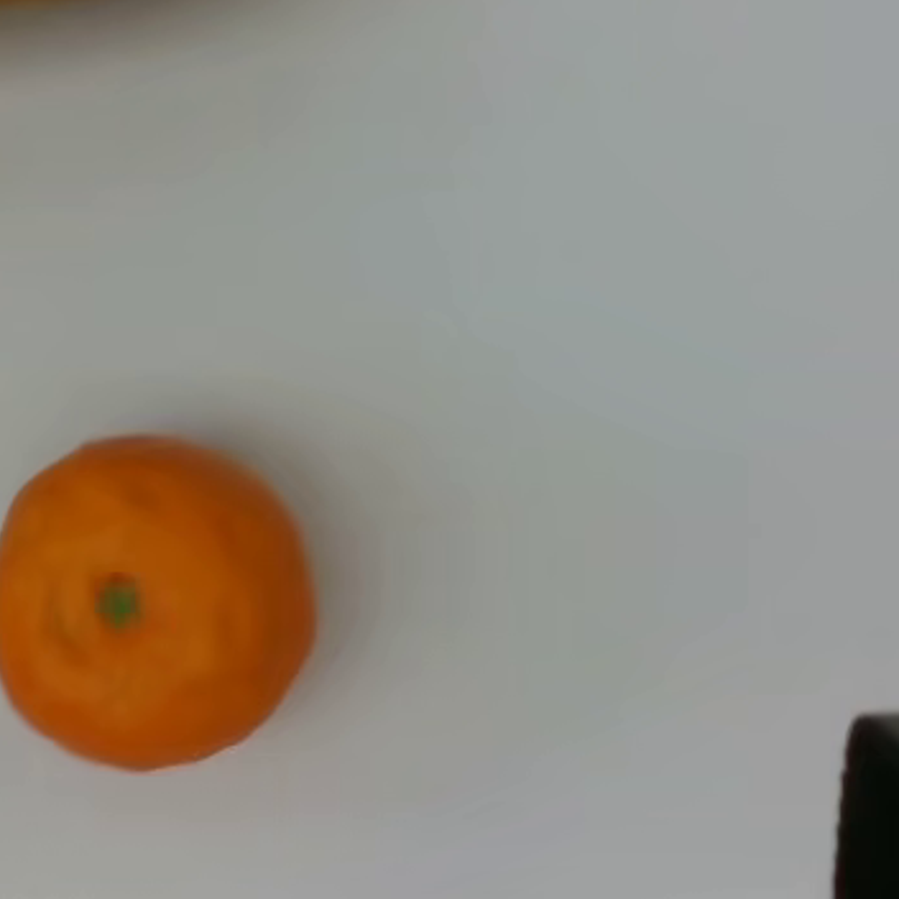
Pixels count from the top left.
Query: how far ahead along the gripper direction is the orange at (146, 586)
(in inches) Answer in JSON.
Result: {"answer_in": 6.9}
Query: how far left-right is the orange at (146, 586) relative to the hand
(in inches) Answer in JSON. Count right as positive.
Result: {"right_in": -1.0}
